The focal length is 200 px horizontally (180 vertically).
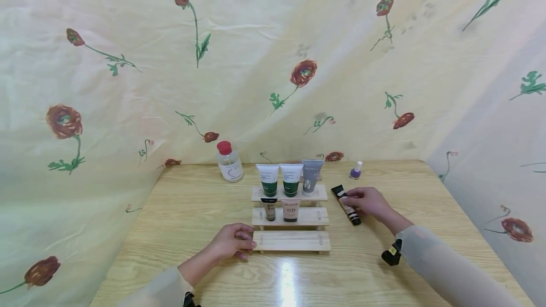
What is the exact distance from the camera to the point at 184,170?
31.55 inches

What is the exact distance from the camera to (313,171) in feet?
1.509

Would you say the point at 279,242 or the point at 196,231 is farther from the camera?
the point at 196,231

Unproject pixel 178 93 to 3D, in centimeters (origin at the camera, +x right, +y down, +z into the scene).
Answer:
(-23.8, -18.0, 54.8)

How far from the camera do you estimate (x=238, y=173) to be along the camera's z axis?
27.53 inches

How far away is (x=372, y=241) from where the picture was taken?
541 millimetres

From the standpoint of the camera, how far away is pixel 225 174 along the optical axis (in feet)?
2.308

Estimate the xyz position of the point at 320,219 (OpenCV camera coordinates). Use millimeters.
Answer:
(140, 190, 522)

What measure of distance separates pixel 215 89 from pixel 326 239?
52.0 centimetres

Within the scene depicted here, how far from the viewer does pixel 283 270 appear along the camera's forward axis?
0.500 metres

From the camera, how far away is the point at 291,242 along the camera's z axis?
1.714ft

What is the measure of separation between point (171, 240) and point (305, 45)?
0.670m

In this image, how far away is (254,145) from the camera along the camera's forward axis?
28.26 inches

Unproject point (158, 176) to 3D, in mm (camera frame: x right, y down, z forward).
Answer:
(-411, 96, 772)

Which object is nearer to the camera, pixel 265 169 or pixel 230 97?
pixel 265 169

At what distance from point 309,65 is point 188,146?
1.645 ft

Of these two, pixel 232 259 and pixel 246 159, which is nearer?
pixel 232 259

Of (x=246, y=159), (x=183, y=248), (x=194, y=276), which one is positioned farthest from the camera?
(x=246, y=159)

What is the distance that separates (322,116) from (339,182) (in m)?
0.263

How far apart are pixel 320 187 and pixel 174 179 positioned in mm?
538

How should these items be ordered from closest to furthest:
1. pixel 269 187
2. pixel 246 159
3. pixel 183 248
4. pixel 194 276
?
pixel 194 276 → pixel 269 187 → pixel 183 248 → pixel 246 159

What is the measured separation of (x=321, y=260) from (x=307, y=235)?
0.238 ft

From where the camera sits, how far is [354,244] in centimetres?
53.9
